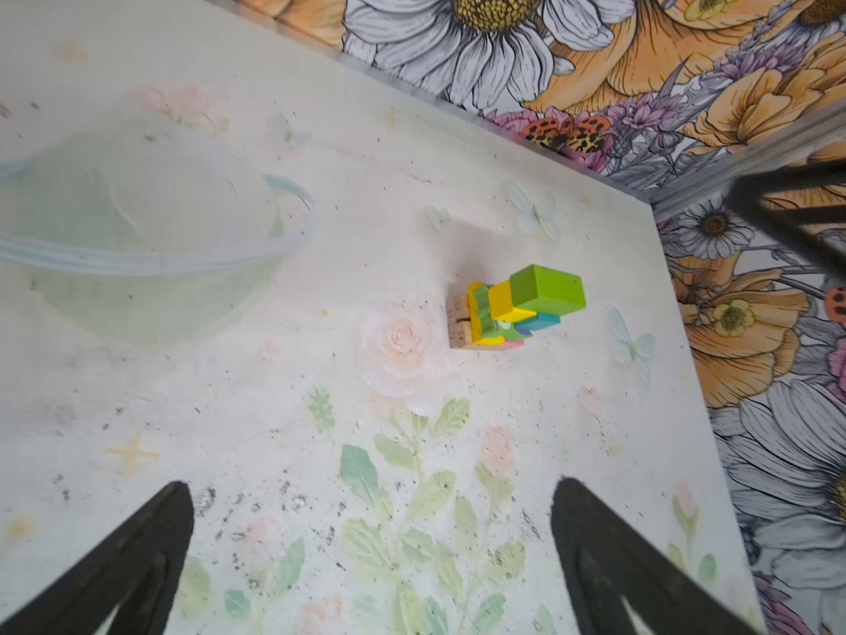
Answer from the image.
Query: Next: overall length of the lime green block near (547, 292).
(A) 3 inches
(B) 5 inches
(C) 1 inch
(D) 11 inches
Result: A
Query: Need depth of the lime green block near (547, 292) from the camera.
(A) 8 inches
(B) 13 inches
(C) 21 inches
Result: B
